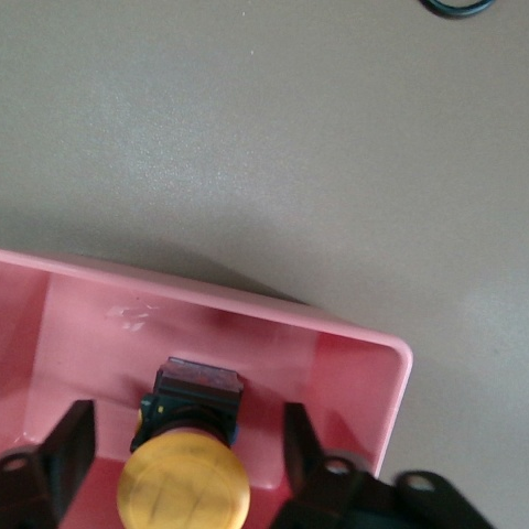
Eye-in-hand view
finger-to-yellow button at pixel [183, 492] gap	4 centimetres.
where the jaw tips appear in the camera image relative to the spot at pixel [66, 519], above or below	Above.
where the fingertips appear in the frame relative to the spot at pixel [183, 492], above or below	Above.
